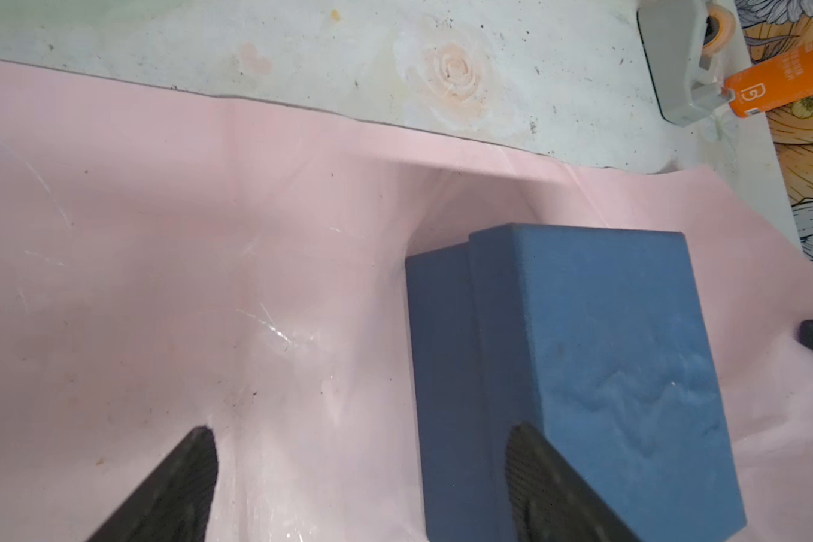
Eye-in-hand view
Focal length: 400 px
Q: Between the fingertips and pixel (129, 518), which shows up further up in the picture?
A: the fingertips
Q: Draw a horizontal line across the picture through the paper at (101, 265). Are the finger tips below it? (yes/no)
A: yes
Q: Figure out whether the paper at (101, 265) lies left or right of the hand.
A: left
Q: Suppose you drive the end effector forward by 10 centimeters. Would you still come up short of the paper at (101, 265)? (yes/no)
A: no
